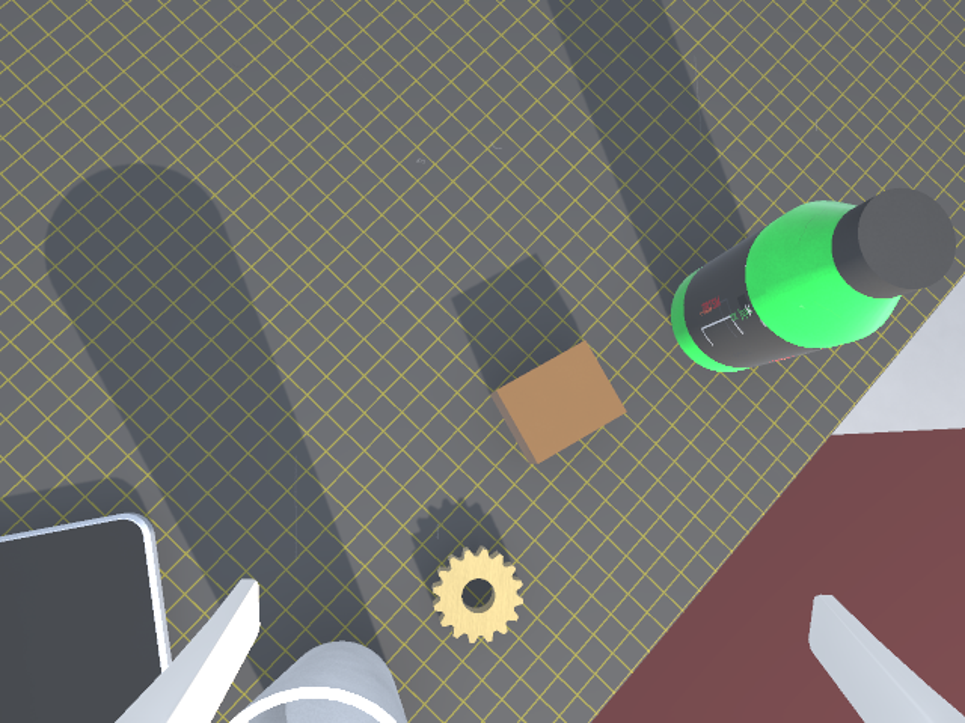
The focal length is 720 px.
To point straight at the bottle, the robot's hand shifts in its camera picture up.
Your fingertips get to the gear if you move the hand 0.8 cm left, 9.3 cm down and 15.2 cm forward.
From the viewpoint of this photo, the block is 29.1 cm away.
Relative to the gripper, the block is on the right.
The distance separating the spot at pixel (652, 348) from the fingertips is 21.7 cm.
